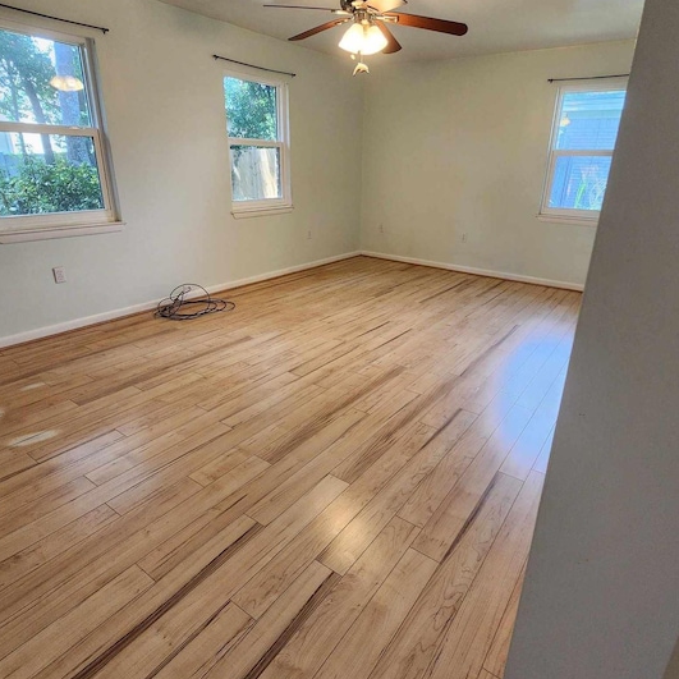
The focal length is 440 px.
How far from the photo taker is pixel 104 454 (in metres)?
2.05

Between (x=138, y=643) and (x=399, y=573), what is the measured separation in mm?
785

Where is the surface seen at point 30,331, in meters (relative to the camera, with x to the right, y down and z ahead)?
(-2.28, -0.06, 3.29)

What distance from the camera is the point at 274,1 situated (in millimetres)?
3472

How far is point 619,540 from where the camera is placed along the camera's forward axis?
1.51ft

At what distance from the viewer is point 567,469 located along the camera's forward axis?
0.49m

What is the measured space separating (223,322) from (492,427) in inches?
93.7

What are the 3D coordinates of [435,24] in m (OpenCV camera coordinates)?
(0.59, -1.92, 2.62)

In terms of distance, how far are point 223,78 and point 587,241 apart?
4.04 m

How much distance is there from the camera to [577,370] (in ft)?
1.49

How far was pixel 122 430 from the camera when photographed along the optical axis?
2.24 m

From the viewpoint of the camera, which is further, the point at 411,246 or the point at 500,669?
the point at 411,246

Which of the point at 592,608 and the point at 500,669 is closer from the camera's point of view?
the point at 592,608

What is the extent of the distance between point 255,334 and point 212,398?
1.02 meters

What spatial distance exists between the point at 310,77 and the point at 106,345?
12.2 feet

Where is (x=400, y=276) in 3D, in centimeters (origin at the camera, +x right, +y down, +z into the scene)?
(76, -77, 528)

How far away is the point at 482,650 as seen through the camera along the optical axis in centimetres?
121

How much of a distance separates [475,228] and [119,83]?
3941mm

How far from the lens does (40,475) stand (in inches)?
75.2

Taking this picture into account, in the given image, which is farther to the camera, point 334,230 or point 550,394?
point 334,230

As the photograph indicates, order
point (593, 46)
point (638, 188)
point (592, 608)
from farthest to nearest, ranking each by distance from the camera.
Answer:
point (593, 46) → point (592, 608) → point (638, 188)

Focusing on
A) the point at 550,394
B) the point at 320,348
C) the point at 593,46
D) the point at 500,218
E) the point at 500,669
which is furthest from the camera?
the point at 500,218

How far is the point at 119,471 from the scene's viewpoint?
1935mm
